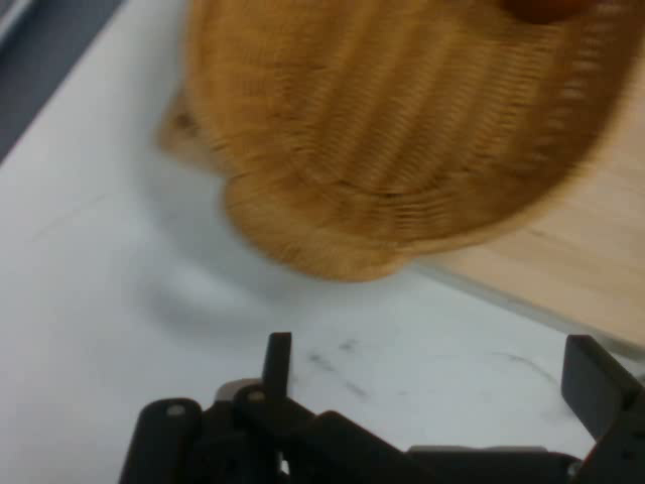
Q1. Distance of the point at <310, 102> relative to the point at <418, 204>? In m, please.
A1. 0.10

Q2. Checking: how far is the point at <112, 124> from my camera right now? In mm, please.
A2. 432

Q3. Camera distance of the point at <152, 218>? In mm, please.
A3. 420

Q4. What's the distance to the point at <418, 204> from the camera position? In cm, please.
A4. 39

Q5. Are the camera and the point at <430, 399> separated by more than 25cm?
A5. Yep.

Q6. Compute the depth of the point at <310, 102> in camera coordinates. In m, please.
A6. 0.41

